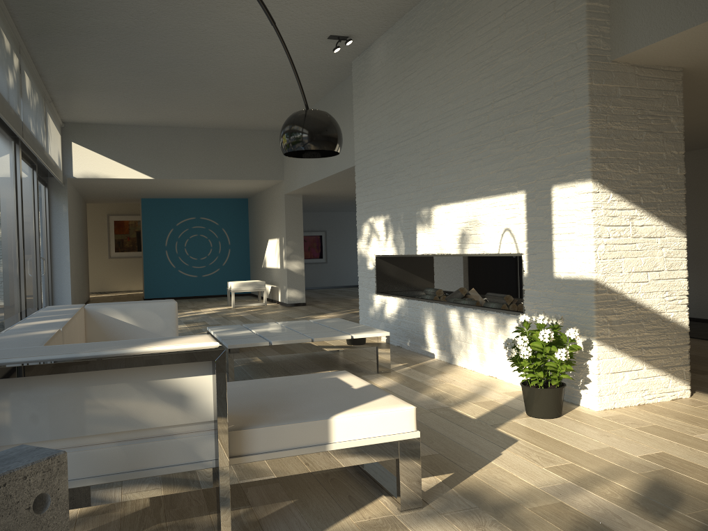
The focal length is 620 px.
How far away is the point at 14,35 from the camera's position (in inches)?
220

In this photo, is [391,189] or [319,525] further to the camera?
[391,189]

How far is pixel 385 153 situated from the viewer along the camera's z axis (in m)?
6.11

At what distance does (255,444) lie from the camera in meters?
2.02

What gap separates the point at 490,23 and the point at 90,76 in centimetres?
494

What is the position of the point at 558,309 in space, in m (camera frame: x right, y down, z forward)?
(1.23, 0.27, 3.72)

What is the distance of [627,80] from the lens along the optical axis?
3.49 meters

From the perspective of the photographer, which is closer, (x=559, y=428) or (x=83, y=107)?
(x=559, y=428)

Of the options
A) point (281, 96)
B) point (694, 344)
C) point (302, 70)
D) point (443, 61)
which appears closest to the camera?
point (443, 61)

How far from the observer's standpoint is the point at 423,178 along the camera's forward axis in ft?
17.5

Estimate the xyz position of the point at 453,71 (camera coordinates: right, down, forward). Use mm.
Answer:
(771, -1507, 4779)

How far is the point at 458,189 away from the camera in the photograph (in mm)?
4779

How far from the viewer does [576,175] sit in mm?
3518

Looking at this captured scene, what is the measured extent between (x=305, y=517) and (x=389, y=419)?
452mm

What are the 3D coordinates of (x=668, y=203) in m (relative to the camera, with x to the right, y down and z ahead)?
(1.84, -0.36, 3.61)

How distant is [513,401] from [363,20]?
3732 millimetres

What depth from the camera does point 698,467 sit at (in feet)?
8.33

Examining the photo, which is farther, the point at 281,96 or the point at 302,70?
the point at 281,96

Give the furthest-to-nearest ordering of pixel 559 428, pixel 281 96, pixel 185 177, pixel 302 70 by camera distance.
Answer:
1. pixel 185 177
2. pixel 281 96
3. pixel 302 70
4. pixel 559 428

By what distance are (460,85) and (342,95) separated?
10.6 ft

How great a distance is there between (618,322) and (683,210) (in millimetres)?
807

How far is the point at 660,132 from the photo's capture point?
3.59 metres

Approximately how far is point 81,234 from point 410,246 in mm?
8876
